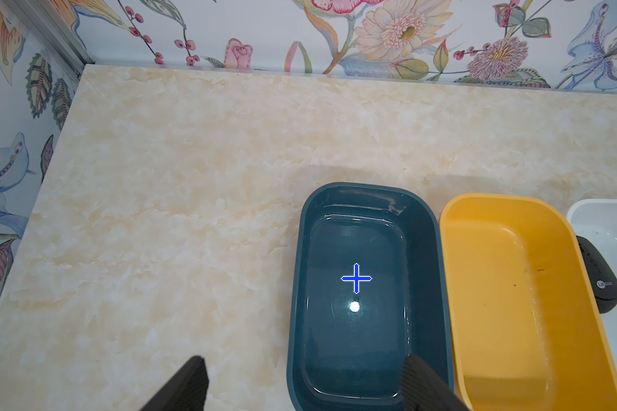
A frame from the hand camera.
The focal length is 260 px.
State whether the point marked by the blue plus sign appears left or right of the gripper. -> Horizontally, the point marked by the blue plus sign is offset from the gripper to the right.
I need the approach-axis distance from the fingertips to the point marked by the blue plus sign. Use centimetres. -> In the pointing direction, the distance still to close between the jaws and the point marked by the blue plus sign is 21.7cm.
